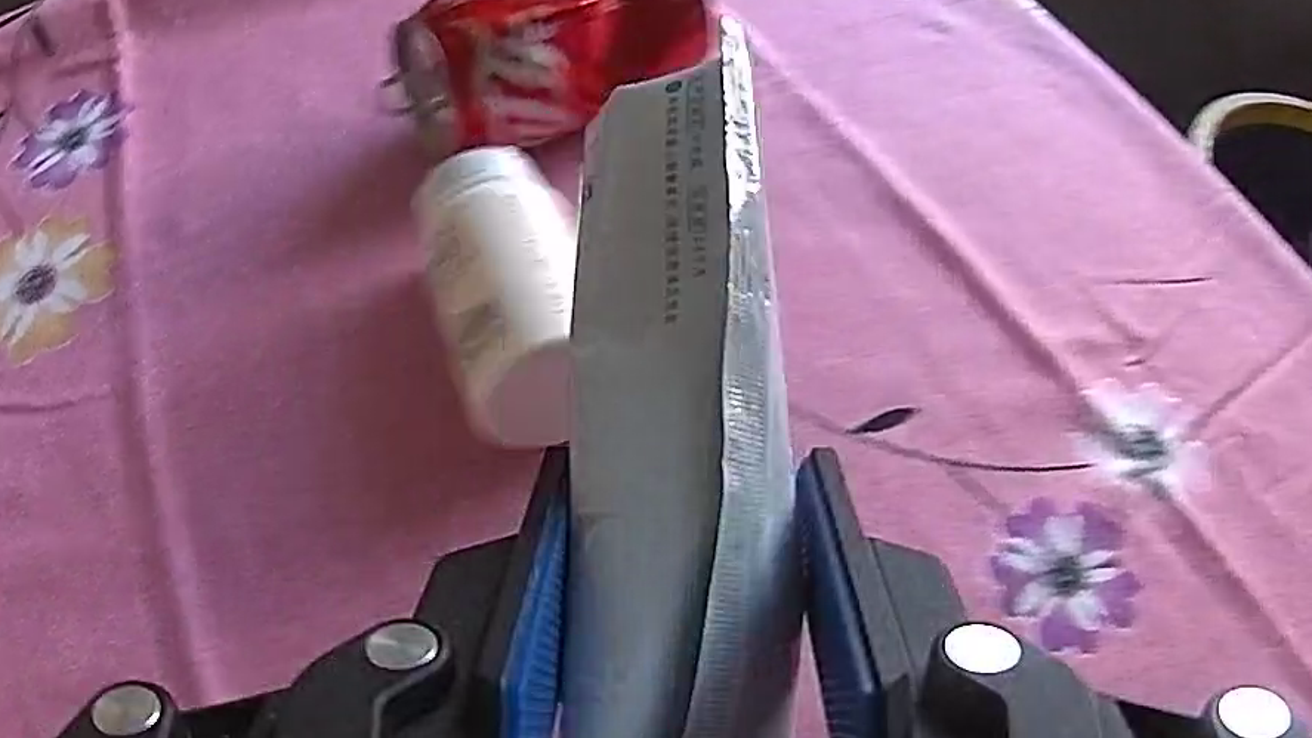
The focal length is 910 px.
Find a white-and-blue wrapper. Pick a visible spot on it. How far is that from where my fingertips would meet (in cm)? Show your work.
Where the fingertips would meet: pixel (684, 492), depth: about 13.1 cm
White-and-blue wrapper: pixel (681, 604), depth: about 9.6 cm
Ahead = object depth - fingertip depth = 9.6 - 13.1 = -3.5 cm
Right of the fingertips: about 0.0 cm
Down from the fingertips: about 0.4 cm
Total distance = sqrt(ahead^2 + right^2 + down^2) = sqrt((-3.5)^2 + 0.0^2 + 0.4^2) = 3.5 cm
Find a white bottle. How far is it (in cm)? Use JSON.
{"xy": [500, 243], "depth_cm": 23.4}
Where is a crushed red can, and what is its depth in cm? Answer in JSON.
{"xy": [516, 62], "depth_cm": 28.5}
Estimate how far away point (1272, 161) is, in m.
0.480
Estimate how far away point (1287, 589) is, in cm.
21.6
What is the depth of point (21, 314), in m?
0.261
